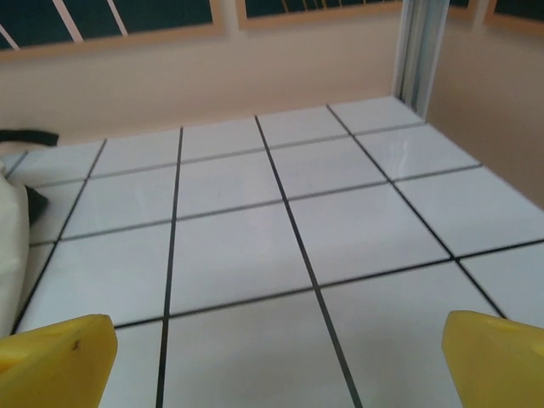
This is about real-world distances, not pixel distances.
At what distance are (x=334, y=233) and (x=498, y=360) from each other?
0.631 feet

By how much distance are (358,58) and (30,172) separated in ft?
1.459

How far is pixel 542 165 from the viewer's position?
1.016 ft

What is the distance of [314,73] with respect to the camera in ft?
1.543

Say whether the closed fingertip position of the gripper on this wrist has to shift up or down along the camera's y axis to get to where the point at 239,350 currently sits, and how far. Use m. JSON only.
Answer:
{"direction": "down", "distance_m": 0.048}

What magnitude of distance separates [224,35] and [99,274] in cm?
32.8

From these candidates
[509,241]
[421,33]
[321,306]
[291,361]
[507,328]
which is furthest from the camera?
[421,33]

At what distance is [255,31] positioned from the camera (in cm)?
42.8

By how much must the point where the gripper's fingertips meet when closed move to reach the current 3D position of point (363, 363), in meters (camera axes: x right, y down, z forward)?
(0.048, 0.051, 0.089)

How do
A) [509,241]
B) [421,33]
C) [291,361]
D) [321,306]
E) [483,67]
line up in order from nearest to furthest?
[291,361], [321,306], [509,241], [483,67], [421,33]

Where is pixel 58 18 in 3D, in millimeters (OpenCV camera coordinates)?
(-247, -219, 385)

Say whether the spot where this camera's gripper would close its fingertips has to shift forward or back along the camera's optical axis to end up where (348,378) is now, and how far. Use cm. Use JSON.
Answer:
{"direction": "forward", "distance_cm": 8.3}

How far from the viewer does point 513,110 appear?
33.6 cm

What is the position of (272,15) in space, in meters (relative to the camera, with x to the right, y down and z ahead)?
(0.001, -0.243, 0.422)

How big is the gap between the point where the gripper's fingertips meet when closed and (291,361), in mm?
107

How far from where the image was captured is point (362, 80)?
0.488 m

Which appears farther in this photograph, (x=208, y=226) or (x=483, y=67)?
(x=483, y=67)

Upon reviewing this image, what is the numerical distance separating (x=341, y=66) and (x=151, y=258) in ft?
1.223

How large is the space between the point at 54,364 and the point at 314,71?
470mm

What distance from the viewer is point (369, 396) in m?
0.168

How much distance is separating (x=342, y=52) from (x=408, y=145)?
0.186 m

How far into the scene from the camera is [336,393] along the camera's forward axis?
6.73 inches

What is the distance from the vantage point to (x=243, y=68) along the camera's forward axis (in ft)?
1.476

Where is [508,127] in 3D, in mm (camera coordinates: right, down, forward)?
(245, -83, 343)

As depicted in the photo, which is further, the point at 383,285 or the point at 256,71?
the point at 256,71

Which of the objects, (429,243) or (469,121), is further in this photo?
(469,121)

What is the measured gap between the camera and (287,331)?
0.201 meters
